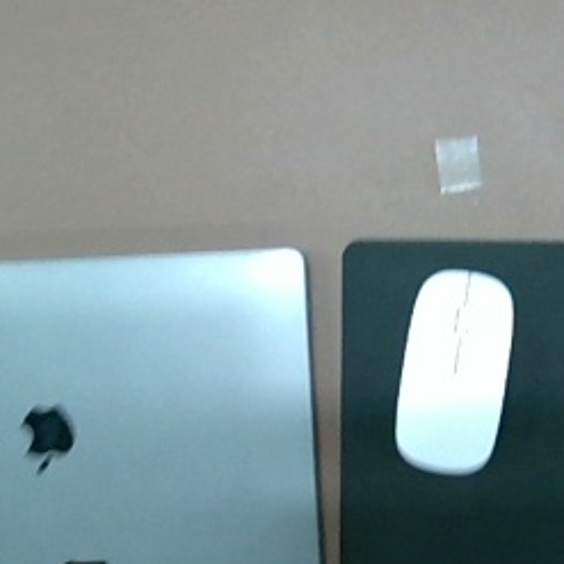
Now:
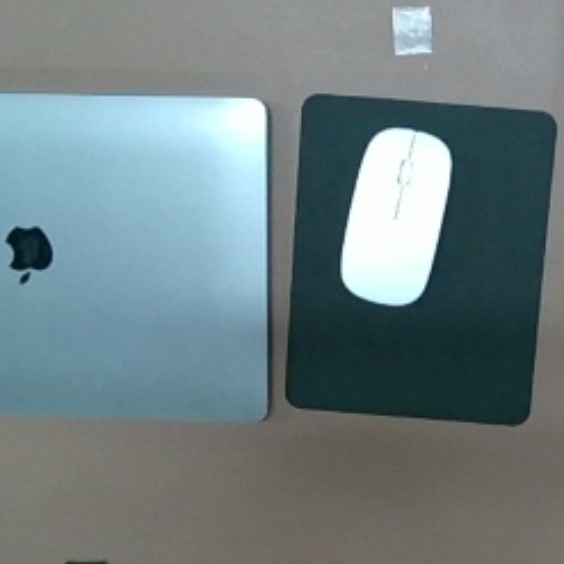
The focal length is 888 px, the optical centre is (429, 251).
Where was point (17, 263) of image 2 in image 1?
[36, 448]
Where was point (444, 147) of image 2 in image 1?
[503, 289]
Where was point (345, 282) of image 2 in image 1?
[402, 447]
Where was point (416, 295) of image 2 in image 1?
[483, 458]
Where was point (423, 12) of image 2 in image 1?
[469, 143]
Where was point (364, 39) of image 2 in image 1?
[406, 177]
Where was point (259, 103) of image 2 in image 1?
[295, 254]
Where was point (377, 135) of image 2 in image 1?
[428, 281]
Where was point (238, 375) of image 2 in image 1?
[287, 562]
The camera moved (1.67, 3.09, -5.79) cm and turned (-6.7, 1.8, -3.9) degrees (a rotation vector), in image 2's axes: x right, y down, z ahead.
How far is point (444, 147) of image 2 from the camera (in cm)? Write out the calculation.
In image 1: (503, 289)
Lens distortion: small
Corrected for the turn = (503, 289) rotated by (6.7, -1.8, 3.9) degrees = (476, 189)
Shift in y = 189 - 147 = 42 px
Pixels from centre = 189 - 251 = -62 px
Depth = (focal length * move down - pixels from centre * move ahead) / shift = (888 * 3.09 - (-62) * (-5.79)) / 42 = (2743.92 - 358.98) / 42 = 2384.94 / 42 = 56.8 cm
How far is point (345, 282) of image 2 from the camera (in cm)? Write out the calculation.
In image 1: (402, 447)
Lens distortion: small
Corrected for the turn = (402, 447) rotated by (6.7, -1.8, 3.9) degrees = (365, 337)
Shift in y = 337 - 282 = 55 px
Pixels from centre = 337 - 251 = 86 px
Depth = (focal length * move down - pixels from centre * move ahead) / shift = (888 * 3.09 - 86 * (-5.79)) / 55 = (2743.92 - (-497.94)) / 55 = 3241.86 / 55 = 58.9 cm
